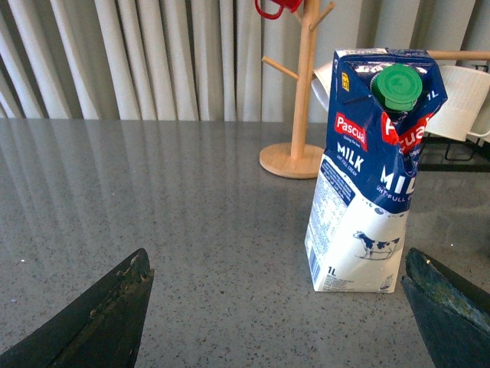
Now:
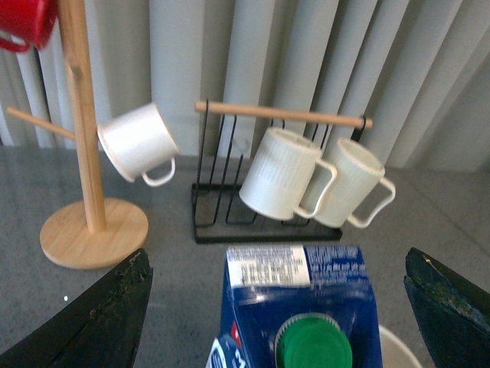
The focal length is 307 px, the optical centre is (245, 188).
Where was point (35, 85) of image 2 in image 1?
[232, 69]
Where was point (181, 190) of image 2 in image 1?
hidden
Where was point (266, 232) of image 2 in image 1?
[432, 163]
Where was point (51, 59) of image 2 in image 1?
[247, 46]
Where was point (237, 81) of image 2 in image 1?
[388, 47]
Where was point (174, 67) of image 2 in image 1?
[337, 41]
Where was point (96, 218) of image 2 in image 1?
[300, 146]
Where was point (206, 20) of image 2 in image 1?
out of view
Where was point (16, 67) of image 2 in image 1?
[221, 57]
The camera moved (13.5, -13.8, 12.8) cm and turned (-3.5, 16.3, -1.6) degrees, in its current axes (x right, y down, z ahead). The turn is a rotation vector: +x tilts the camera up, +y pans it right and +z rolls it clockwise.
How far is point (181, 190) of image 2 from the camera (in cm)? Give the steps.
Match in image 1: hidden, so can't triangulate
Estimated depth ≈ 53.0 cm
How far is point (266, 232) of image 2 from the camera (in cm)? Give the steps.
Match in image 1: (432, 163)
Lens distortion: small
With the camera's turn undone = (432, 163) rotated by (3.5, -16.3, 1.6) degrees = (329, 151)
Parallax in y = 151 - 232 = -81 px
Pixels from centre = 151 - 188 = -37 px
Depth = (focal length * move down - pixels from centre * move ahead) / parallax = (307 * (-13.8) - (-37) * 12.8) / (-81) = (-4236.6 - (-473.6)) / (-81) = -3763 / (-81) = 46.5 cm
